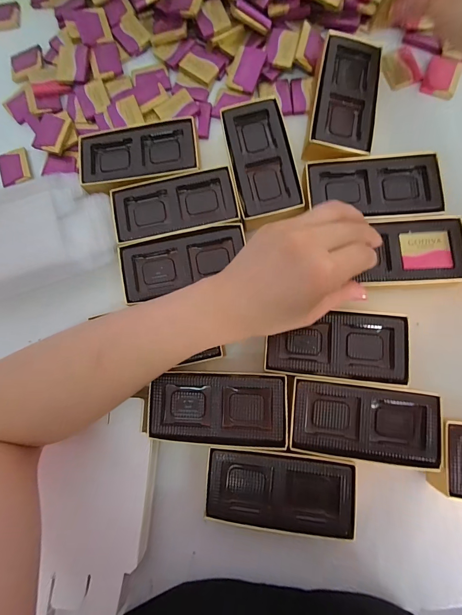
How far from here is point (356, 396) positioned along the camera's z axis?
0.257 meters

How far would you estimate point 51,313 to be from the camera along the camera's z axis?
30.7 centimetres

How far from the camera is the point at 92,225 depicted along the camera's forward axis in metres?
0.296

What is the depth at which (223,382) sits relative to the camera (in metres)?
0.265

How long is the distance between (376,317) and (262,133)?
0.657 feet

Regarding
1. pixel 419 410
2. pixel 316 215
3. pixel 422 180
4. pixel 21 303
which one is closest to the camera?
pixel 316 215

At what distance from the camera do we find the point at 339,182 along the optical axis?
0.285 m

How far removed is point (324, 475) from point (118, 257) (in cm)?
25.0

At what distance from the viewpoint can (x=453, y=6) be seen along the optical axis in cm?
23.1

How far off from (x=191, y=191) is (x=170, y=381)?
0.571 ft

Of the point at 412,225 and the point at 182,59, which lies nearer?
the point at 412,225

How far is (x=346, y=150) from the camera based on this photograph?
0.282 metres

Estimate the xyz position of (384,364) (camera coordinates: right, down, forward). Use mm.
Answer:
(126, 47, 259)

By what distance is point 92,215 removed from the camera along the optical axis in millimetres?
298

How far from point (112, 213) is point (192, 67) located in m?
0.184

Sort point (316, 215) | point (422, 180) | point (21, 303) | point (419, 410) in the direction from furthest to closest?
1. point (21, 303)
2. point (422, 180)
3. point (419, 410)
4. point (316, 215)

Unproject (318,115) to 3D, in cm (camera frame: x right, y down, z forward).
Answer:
(7.8, -17.3, 28.2)

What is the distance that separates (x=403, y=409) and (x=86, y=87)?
440 mm

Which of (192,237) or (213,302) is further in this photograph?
(192,237)

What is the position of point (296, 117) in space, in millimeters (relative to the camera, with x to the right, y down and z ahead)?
(66, -193, 319)

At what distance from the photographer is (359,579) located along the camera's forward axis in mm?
256

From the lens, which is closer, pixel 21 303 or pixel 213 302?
pixel 213 302
